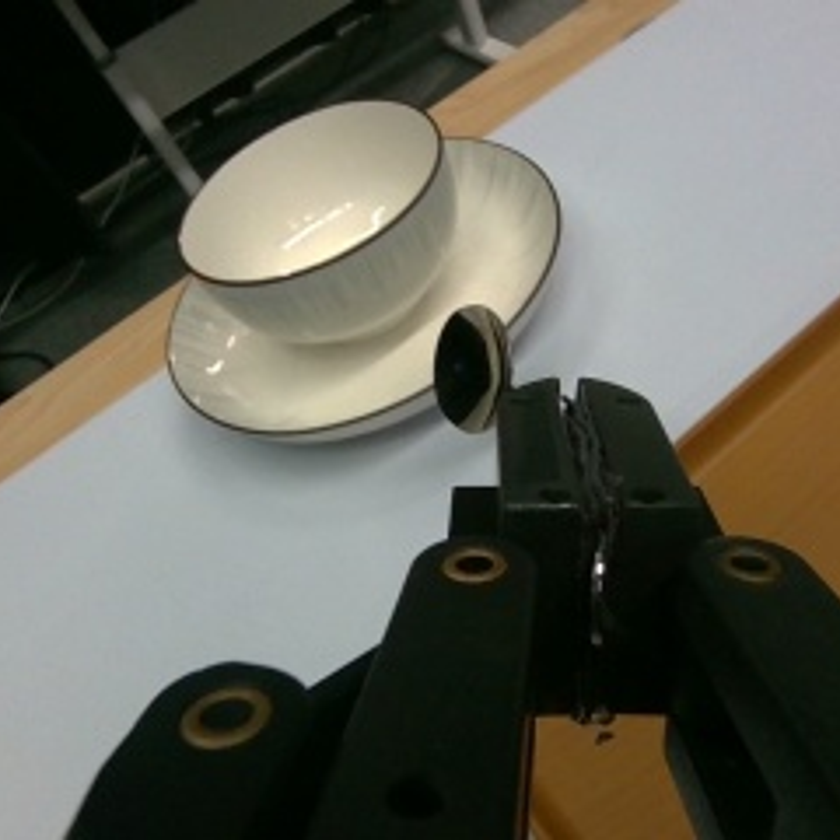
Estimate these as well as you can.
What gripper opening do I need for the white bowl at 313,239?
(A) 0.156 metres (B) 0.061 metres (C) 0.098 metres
C
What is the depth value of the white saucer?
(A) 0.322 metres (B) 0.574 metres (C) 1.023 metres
A
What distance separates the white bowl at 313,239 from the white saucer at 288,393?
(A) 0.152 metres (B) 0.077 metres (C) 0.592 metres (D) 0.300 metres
B
